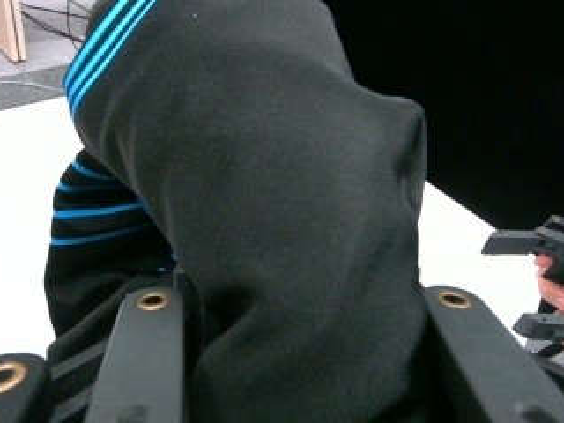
(1) What depth would a depth sensor at the camera report for pixel (307, 201), in millimetres?
Solution: 67 mm
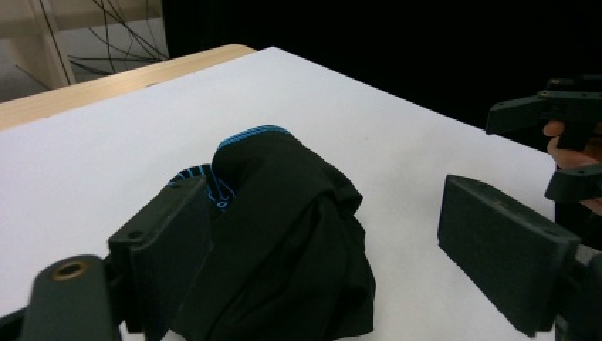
(2) What depth would a depth sensor at the camera report for pixel (145, 247), in millimetres?
Solution: 62 mm
